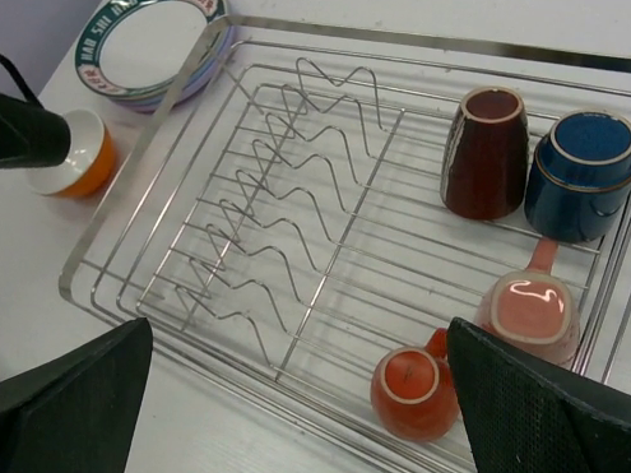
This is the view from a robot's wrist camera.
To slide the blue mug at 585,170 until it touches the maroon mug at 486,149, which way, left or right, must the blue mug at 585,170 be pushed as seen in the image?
Left.
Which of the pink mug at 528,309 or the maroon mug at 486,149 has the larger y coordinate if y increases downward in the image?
The pink mug.
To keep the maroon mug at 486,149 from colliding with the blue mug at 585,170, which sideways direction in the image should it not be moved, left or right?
Right.
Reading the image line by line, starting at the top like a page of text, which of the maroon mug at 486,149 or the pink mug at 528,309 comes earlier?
The maroon mug.
